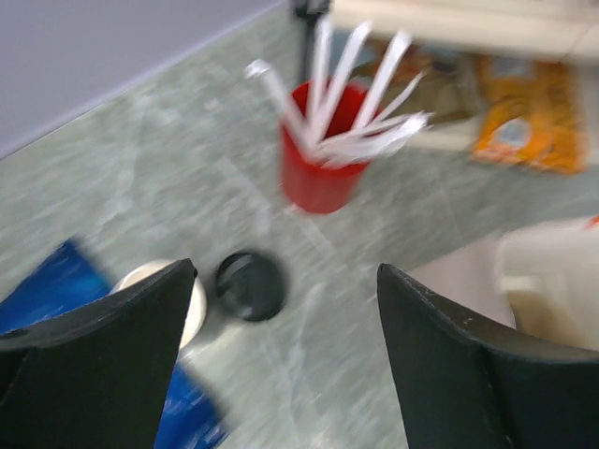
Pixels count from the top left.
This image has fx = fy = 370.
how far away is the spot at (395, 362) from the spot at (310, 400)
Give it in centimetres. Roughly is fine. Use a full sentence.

The distance separating the spot at (310, 400) and the spot at (395, 362) is roughly 36 cm.

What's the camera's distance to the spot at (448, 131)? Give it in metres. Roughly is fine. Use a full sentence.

The z-distance from the camera to the spot at (448, 131) is 0.52 m.

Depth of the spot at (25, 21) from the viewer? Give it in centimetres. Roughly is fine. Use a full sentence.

The z-distance from the camera to the spot at (25, 21) is 39 cm.

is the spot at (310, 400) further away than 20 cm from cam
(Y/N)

Y

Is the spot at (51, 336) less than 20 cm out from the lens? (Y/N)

Y

